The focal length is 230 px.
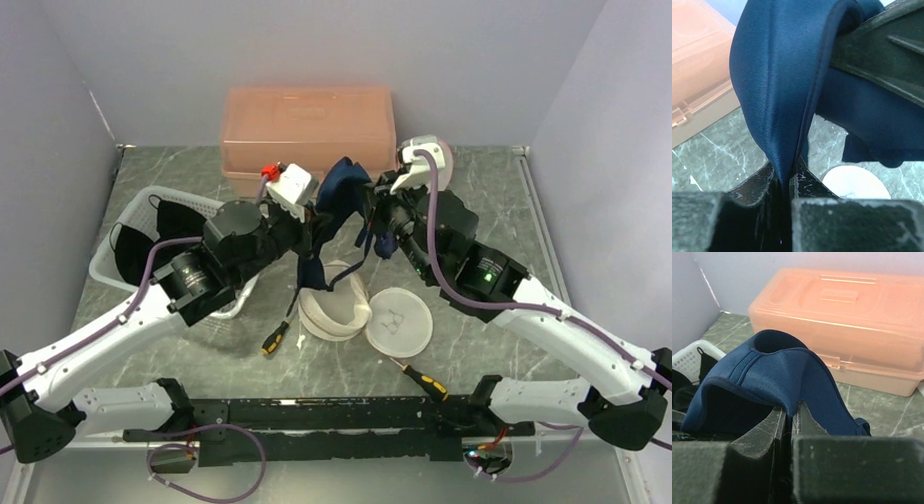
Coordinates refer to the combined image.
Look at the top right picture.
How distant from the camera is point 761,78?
10.7cm

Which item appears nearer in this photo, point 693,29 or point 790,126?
point 790,126

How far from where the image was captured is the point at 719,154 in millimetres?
508

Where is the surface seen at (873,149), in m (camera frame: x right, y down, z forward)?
(0.052, 0.016, 0.155)

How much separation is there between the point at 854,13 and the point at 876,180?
0.456m

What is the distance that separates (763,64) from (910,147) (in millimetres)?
105

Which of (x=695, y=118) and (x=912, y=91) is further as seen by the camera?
(x=695, y=118)

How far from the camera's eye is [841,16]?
101 millimetres

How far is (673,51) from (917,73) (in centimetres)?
39.3

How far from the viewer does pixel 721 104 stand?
1.672 ft

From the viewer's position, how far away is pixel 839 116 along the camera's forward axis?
145 mm

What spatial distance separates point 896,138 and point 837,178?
1.212ft

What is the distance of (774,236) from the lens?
3.23 inches

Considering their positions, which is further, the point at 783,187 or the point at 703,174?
the point at 703,174

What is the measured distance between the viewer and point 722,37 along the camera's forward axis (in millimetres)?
420

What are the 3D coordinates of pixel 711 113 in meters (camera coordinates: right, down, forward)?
(-0.193, -0.029, 0.502)

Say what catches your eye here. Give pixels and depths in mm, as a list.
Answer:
- fabric (780, 79): 101 mm

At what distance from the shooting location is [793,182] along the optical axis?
0.090 metres
